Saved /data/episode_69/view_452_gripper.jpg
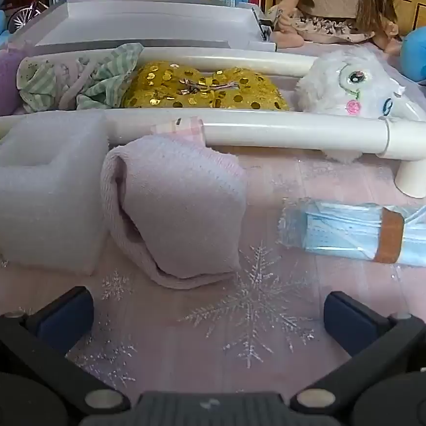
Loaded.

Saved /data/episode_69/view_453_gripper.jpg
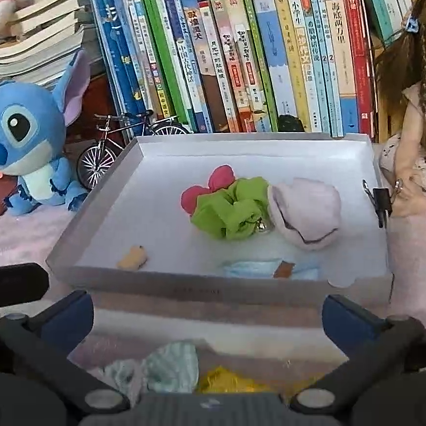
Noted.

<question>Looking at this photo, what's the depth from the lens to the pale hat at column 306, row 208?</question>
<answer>29.4 cm</answer>
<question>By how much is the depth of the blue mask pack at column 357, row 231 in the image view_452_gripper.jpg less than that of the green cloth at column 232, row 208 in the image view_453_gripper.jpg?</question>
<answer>13.6 cm</answer>
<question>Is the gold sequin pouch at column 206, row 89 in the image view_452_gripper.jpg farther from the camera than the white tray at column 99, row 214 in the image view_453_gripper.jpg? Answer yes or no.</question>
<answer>No</answer>
